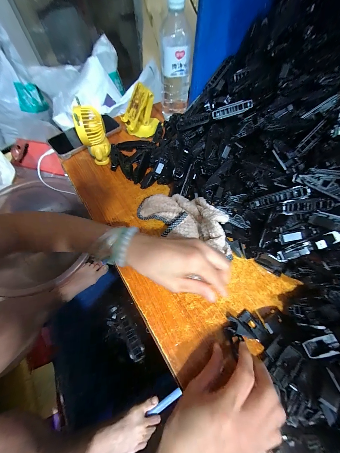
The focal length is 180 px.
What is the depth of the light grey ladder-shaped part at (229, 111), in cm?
34.3
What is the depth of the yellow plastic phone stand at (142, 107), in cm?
42.2
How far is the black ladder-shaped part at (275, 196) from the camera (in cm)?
26.4
